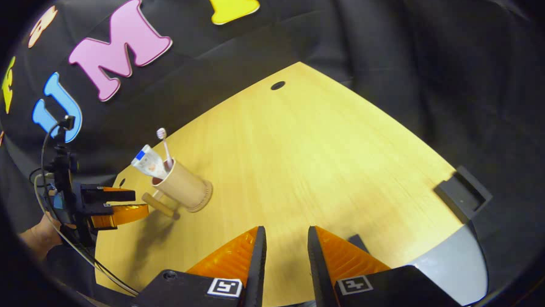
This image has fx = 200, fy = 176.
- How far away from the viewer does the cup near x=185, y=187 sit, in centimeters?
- About 34.9 cm.
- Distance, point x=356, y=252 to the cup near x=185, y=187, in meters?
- About 0.333 m.
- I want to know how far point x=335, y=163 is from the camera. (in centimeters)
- About 30.3 cm.
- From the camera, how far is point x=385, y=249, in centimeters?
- About 17.9 cm.
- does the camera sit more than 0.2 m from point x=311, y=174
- Yes.
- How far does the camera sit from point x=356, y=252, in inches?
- About 3.8 in.
